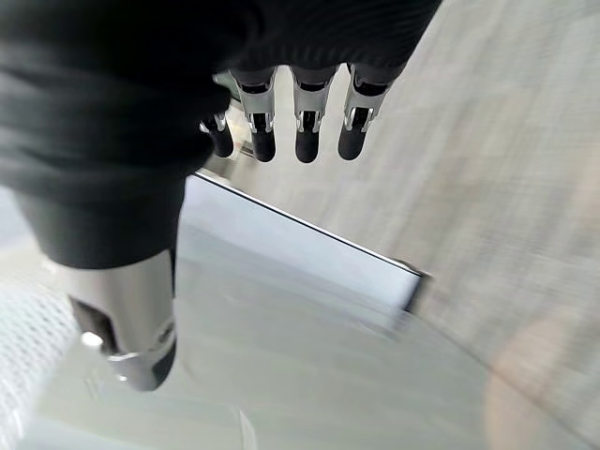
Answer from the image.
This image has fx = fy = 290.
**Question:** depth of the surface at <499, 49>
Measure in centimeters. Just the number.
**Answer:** 102.7

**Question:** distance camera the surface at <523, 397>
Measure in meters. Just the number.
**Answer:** 0.593

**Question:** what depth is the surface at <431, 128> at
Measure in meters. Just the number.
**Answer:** 1.191

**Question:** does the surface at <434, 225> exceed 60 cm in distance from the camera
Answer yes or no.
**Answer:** yes

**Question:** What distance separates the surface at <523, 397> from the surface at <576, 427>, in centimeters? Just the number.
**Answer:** 9.1

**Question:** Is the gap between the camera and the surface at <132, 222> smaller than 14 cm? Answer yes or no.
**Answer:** yes

